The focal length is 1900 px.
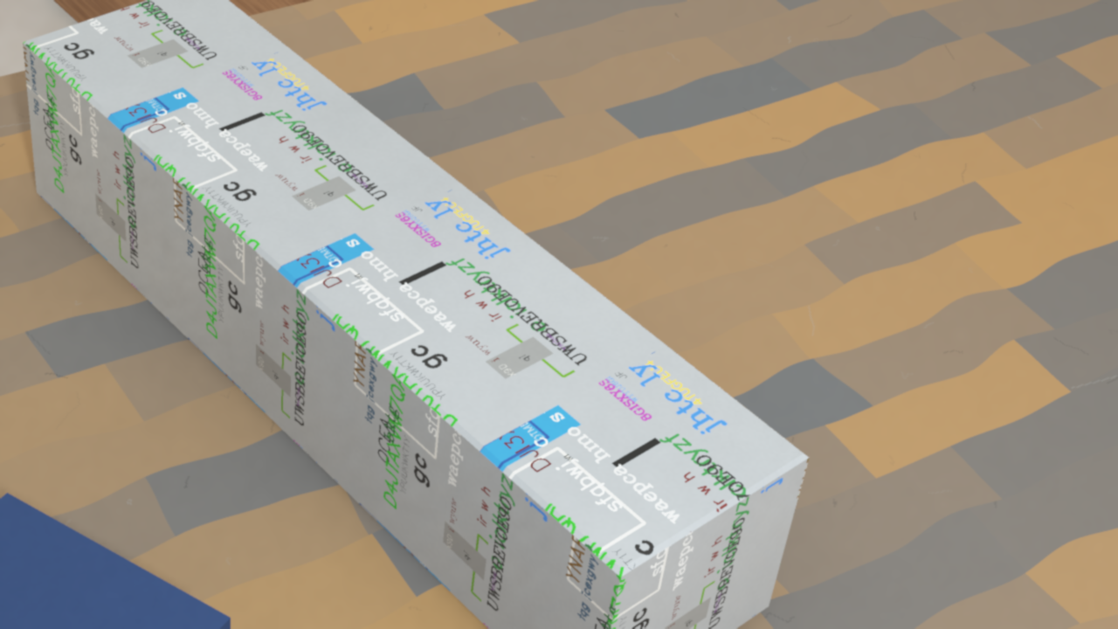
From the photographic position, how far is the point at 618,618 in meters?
0.305

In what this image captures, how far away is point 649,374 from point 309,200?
2.97 inches

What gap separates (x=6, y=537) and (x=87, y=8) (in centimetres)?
136.7

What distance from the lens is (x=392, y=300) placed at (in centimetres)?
33.9

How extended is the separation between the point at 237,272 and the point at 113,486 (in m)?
0.046

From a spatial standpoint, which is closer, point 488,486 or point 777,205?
point 488,486

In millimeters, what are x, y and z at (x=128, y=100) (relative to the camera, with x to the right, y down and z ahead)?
(-85, -42, 376)

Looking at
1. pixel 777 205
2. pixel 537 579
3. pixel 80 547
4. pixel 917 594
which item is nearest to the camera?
pixel 80 547

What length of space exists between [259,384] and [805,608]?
11.2 cm

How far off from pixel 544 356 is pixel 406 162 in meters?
0.060

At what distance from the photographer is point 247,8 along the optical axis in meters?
1.375

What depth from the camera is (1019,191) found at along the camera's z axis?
1.492ft

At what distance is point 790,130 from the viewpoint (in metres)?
0.464

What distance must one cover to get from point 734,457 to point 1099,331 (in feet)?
0.444

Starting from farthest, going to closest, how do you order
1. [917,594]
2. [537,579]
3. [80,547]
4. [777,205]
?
[777,205], [917,594], [537,579], [80,547]

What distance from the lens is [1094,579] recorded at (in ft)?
1.186

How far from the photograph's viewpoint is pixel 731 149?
45.5cm

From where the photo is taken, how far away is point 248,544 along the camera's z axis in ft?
1.134

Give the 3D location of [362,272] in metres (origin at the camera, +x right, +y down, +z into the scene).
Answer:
(-0.036, -0.008, 0.344)

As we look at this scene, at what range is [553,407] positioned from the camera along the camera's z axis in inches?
12.71

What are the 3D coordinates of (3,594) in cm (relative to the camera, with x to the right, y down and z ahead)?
(-8.1, 4.1, 27.7)
